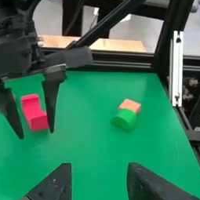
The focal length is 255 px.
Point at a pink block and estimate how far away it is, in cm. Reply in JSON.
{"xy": [33, 112], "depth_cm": 43.1}
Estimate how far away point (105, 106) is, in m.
0.494
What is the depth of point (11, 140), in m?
0.418
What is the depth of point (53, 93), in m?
0.318
